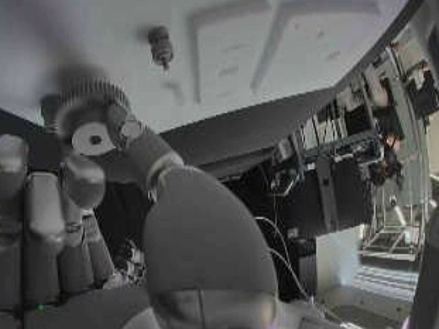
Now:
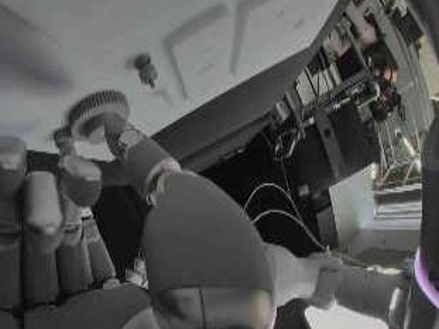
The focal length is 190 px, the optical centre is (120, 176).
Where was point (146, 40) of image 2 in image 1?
[167, 9]
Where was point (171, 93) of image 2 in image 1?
[183, 90]
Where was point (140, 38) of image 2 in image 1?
[161, 5]
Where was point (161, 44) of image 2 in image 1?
[185, 21]
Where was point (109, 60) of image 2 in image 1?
[119, 21]
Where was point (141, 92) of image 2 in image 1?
[150, 78]
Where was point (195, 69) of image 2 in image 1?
[216, 68]
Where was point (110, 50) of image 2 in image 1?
[123, 8]
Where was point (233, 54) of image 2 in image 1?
[260, 65]
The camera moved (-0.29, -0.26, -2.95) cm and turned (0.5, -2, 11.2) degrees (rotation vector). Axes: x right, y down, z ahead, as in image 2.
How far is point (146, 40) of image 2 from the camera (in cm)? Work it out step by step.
In image 1: (167, 9)
Lens distortion: too large to triangulate
Estimated depth ≈ 12.0 cm
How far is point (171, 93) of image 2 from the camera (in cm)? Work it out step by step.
In image 1: (183, 90)
Lens distortion: too large to triangulate
Estimated depth ≈ 20.4 cm
